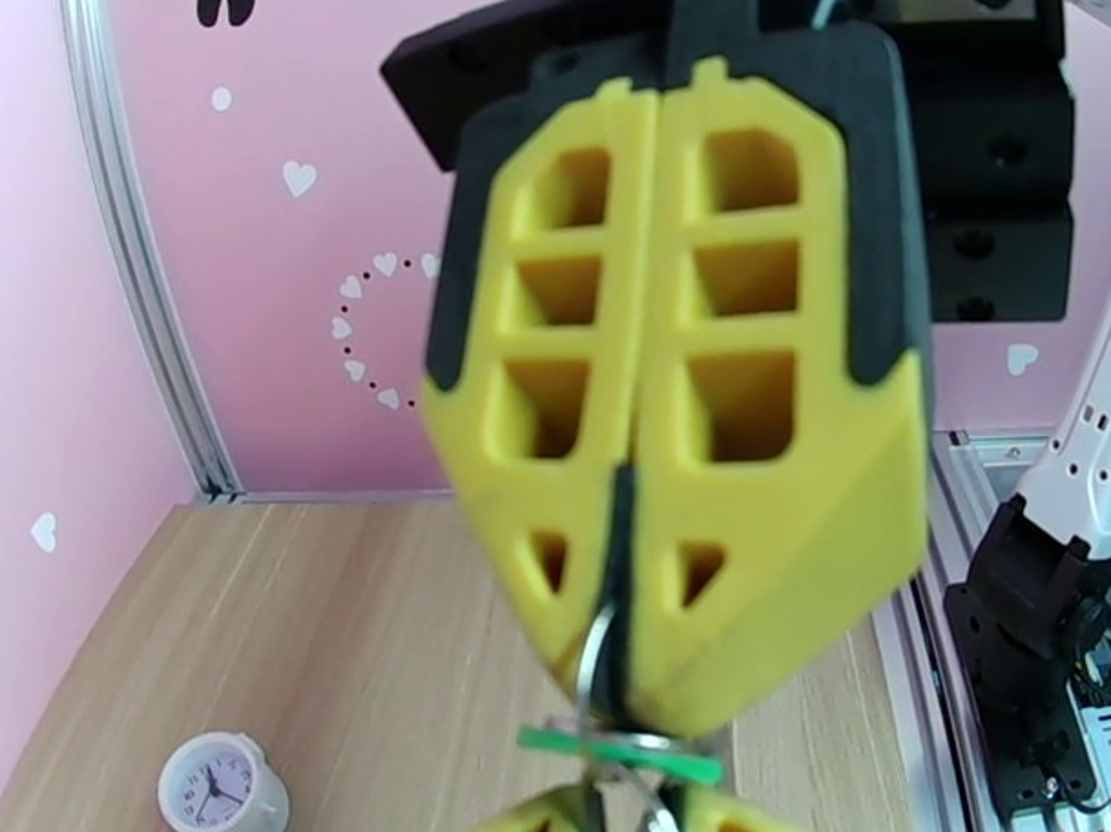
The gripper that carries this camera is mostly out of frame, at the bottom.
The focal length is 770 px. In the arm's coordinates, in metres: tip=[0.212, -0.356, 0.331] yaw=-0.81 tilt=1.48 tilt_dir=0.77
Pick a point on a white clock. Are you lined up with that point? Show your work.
White clock: at (225, 798)
Where the gripper would land, going straight down: (655, 814)
Error right in the picture ≈ -0.303 m
Error up in the picture ≈ 0.162 m
Picture right, in the arm's axes = (cos(yaw), sin(yaw)) = (cos(-0.81), sin(-0.81)) = (0.689, -0.724)
Picture up, in the arm's axes = (-sin(yaw), cos(yaw)) = (0.724, 0.689)
Move = error right × picture right + error up × picture up = -0.303 × (0.689, -0.724) + 0.162 × (0.724, 0.689) = (-0.091, 0.331) m
New position = tip + move = (0.212, -0.356) + (-0.091, 0.331) = (0.121, -0.025) m
Length of the move = √((-0.091)² + 0.331²) = 0.343 m
Lined up (within 0.02 m)? 0.343 ≥ 0.02, so no
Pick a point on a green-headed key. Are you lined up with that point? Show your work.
Green-headed key: at (619, 748)
Where the gripper would land, going straight down: (655, 814)
Error right in the picture ≈ 0.000 m
Error up in the picture ≈ -0.011 m, ignoring height (the point only appears above the landing spot because of the viewpoint)
Picture right, in the arm's axes = (cos(yaw), sin(yaw)) = (cos(-0.81), sin(-0.81)) = (0.689, -0.724)
Picture up, in the arm's axes = (-sin(yaw), cos(yaw)) = (0.724, 0.689)
Move = error right × picture right + error up × picture up = 0.000 × (0.689, -0.724) + (-0.011) × (0.724, 0.689) = (-0.008, -0.008) m
New position = tip + move = (0.212, -0.356) + (-0.008, -0.008) = (0.204, -0.364) m
Length of the move = √((-0.008)² + (-0.008)²) = 0.011 m
Lined up (within 0.02 m)? 0.011 < 0.02, so yes
